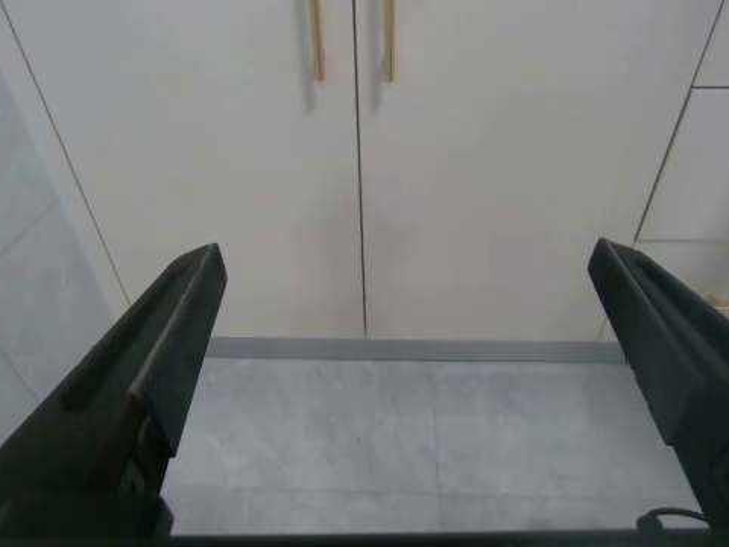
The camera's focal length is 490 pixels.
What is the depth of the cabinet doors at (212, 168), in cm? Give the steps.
Physical span: about 41.3 cm
Opposite edges: (73, 168), (357, 168)
Span in pixels = 357 - 73 = 284 px
Distance = focal length * physical span / span in pixels = 490 * 41.3 / 284 = 71.3 cm
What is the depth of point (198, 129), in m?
0.661
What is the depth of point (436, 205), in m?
0.727
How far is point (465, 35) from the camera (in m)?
0.576
